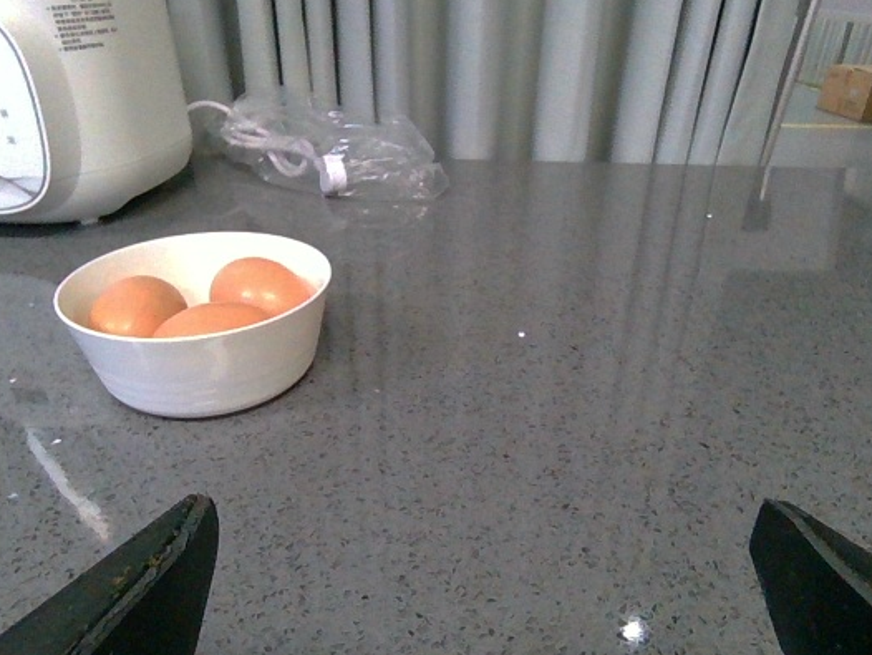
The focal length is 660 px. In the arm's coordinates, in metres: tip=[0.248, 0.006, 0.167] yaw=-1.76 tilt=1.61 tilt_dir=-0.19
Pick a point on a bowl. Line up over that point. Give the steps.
Bowl: at (196, 368)
Going straight down, the gripper lands: below the image
Error right in the image: about -0.098 m
Error up in the image: about 0.149 m
Image right, in the arm's axes = (cos(yaw), sin(yaw)) = (cos(-1.76), sin(-1.76)) = (-0.188, -0.982)
Image up, in the arm's axes = (-sin(yaw), cos(yaw)) = (0.982, -0.188)
Move = error right * image right + error up * image up = -0.098 * (-0.188, -0.982) + 0.149 * (0.982, -0.188) = (0.165, 0.068) m
Goal = tip + move = (0.248, 0.006) + (0.165, 0.068) = (0.413, 0.074) m
Length of the move = sqrt(0.165^2 + 0.068^2) = 0.178 m
Lined up before moving (within 0.02 m)? 0.178 >= 0.02, so no
